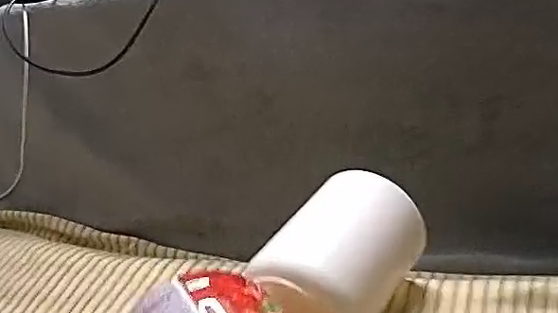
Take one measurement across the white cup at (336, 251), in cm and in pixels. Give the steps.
Actual span: about 6.8 cm
Endpoints: (295, 213), (388, 300)
Apparent span = sqrt((388 - 295)^2 + (300 - 213)^2) = 127 px
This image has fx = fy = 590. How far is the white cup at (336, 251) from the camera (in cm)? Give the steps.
Depth = focal length * actual span / apparent span = 590 * 6.8 / 127 = 31.6 cm
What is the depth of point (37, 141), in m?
0.469
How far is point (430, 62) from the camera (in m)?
0.356
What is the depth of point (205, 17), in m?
0.380
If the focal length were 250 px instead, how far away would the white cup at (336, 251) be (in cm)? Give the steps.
Depth = focal length * actual span / apparent span = 250 * 6.8 / 127 = 13.4 cm
